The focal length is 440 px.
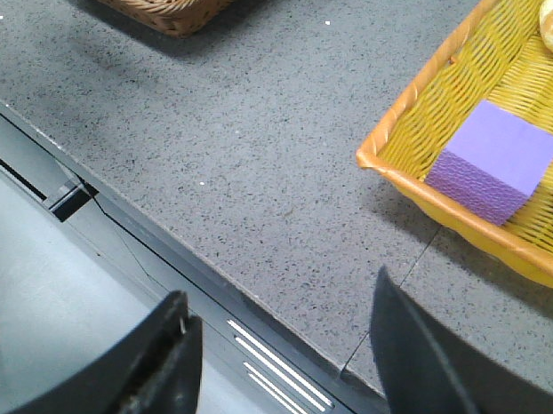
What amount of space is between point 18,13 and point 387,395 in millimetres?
571

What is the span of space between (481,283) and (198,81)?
12.21 inches

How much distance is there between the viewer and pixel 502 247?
26.3cm

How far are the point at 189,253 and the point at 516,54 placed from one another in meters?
0.36

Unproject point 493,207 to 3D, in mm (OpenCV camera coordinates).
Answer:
(144, 0, 293)

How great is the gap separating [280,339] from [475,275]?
151 mm

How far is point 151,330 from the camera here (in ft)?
0.29

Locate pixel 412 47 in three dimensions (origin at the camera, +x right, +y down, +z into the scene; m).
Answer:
(0.141, -0.165, 0.455)

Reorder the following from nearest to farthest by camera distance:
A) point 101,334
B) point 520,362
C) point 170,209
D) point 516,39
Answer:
point 520,362, point 170,209, point 516,39, point 101,334

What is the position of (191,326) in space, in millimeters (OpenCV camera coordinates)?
(-20, 28, 104)

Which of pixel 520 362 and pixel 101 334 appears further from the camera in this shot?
pixel 101 334

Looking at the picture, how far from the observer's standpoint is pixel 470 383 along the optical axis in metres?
0.07

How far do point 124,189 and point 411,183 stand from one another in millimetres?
231

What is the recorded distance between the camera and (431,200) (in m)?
0.27

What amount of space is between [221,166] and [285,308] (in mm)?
137

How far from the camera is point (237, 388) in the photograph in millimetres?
1084

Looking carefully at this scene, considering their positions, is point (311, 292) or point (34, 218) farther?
point (34, 218)

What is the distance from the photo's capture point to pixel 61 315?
1.22 m

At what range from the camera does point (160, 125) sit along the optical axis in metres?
0.41

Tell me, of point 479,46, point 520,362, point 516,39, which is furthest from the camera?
point 516,39

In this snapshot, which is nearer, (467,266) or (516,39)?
(467,266)

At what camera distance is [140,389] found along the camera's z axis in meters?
0.07

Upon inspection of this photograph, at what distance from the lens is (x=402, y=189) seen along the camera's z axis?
28.8cm
